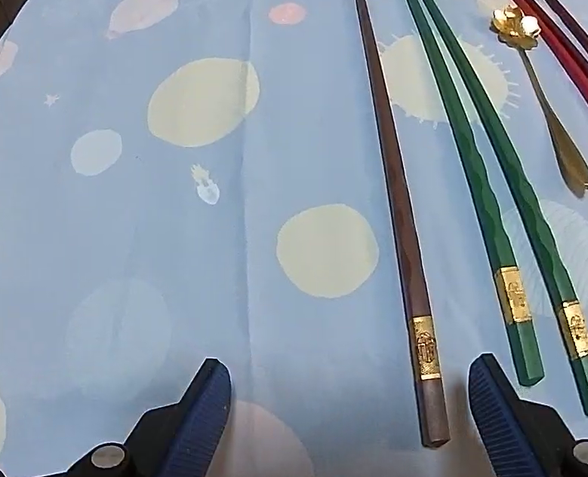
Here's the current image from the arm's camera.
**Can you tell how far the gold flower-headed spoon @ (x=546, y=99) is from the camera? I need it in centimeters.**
roughly 18.6 centimeters

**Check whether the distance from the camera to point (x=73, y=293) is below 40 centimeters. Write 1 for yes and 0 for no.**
1

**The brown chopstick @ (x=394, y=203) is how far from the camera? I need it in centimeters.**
roughly 16.3 centimeters

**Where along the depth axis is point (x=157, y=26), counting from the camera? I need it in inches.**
roughly 9.0 inches

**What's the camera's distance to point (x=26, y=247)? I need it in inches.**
roughly 6.5 inches

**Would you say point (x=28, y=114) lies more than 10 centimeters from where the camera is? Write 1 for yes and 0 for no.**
1

